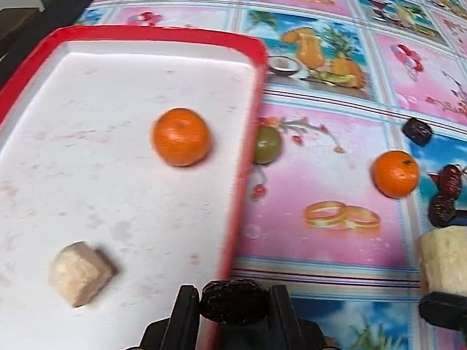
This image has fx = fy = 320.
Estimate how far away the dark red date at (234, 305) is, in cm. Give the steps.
Physical span ≈ 1.8 cm
Edges: (234, 279), (234, 325)
Apparent span = 325 - 279 = 46 px
Distance = focal length * physical span / apparent span = 320 * 1.8 / 46 = 12.5 cm
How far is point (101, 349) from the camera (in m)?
0.155
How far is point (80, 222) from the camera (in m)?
0.187
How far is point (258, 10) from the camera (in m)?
0.312
